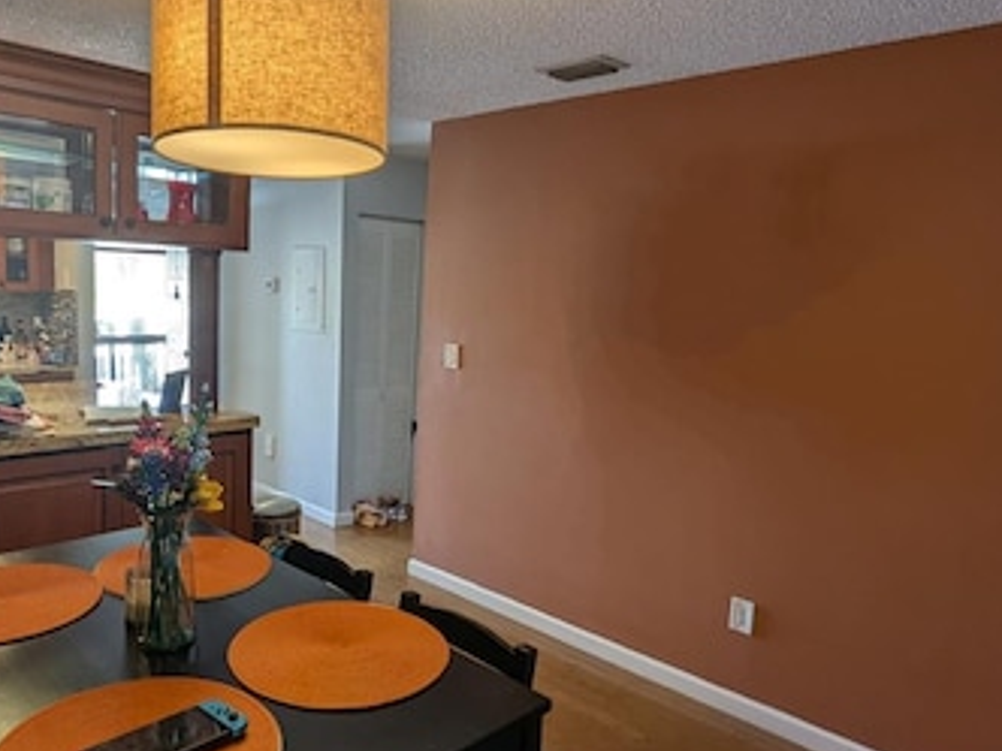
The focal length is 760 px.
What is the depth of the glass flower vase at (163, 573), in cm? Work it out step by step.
Opposite edges: (167, 509), (167, 656)
True size ≈ 27.4 cm
Size in pixels = 656 - 509 = 147 px
Distance = focal length * true size / size in pixels = 760 * 27.4 / 147 = 141.7 cm
